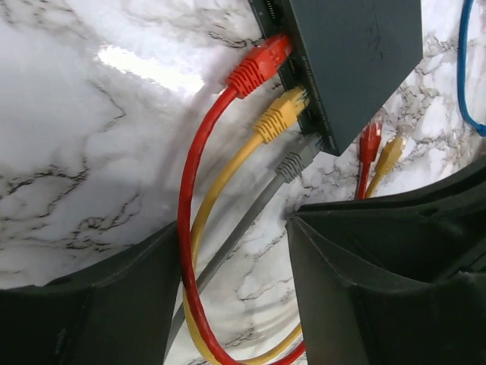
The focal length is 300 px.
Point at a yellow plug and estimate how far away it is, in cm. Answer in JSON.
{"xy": [284, 110], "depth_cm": 14.8}
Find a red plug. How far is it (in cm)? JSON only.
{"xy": [260, 65], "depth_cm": 13.1}
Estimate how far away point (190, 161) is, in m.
0.130
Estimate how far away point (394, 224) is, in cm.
15.6
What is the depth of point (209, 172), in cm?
15.3
